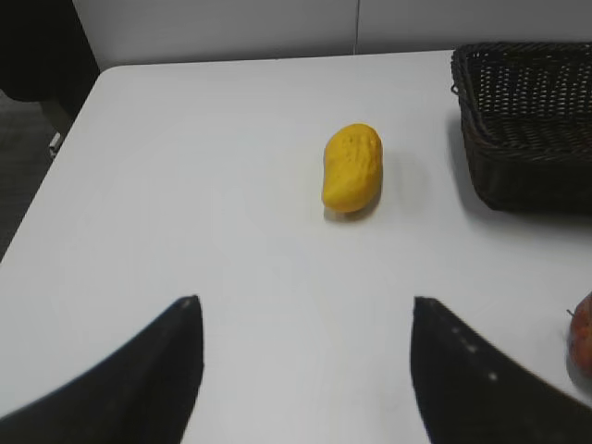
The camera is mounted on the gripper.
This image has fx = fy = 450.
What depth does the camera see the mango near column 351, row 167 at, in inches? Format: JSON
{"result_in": 17.4}

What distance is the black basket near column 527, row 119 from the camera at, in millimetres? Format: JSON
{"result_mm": 536}

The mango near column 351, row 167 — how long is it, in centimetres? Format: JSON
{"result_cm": 10.0}

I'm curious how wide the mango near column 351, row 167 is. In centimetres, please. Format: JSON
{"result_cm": 5.8}

